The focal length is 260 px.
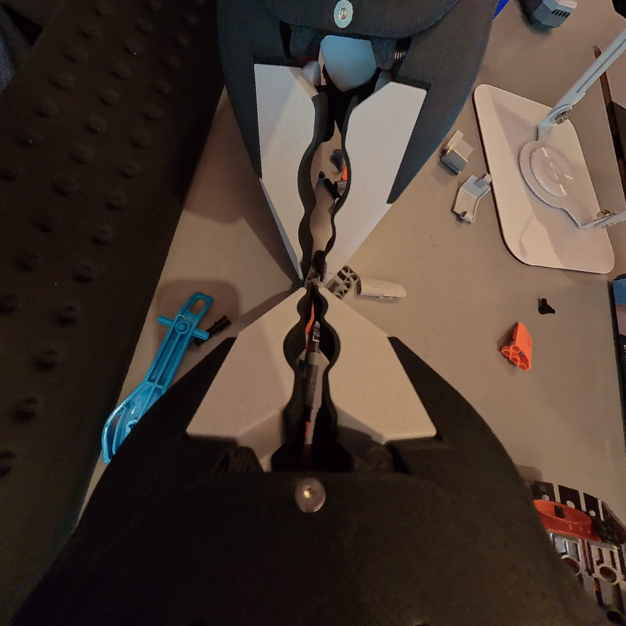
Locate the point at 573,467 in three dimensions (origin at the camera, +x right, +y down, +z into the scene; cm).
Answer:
(21.9, 12.9, 22.1)

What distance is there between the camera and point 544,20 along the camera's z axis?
37.3cm

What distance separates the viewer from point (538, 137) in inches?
12.39

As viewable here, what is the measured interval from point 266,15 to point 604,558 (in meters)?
0.258

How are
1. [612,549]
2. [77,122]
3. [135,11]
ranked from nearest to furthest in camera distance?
[612,549]
[77,122]
[135,11]

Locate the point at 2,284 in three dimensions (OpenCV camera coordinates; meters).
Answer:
(-0.144, -0.013, 0.122)

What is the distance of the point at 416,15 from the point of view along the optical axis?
7.8 cm

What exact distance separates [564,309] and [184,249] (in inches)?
13.83

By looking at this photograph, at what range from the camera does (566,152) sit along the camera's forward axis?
0.322 m

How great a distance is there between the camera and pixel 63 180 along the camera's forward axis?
139mm

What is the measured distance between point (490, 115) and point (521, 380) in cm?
29.1

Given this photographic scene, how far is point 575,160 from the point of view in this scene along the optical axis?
32.4 centimetres

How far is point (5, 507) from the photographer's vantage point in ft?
0.347

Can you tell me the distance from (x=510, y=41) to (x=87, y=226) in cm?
54.7

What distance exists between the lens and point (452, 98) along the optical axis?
0.091 m

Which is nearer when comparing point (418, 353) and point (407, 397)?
point (407, 397)
